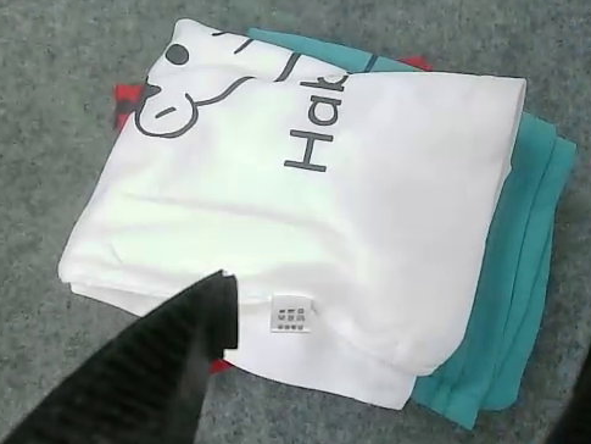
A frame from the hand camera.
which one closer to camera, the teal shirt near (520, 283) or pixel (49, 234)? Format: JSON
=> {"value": "teal shirt near (520, 283)"}
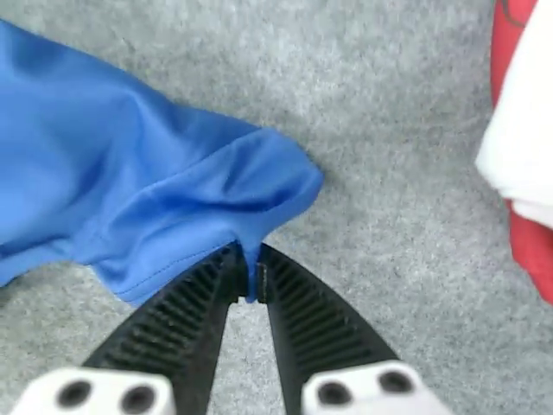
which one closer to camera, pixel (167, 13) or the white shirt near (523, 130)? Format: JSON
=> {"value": "white shirt near (523, 130)"}
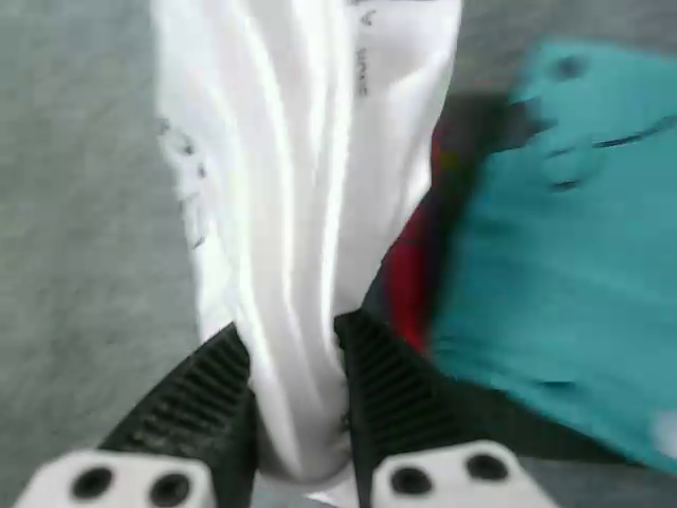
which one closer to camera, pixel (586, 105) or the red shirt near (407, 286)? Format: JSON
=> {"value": "pixel (586, 105)"}
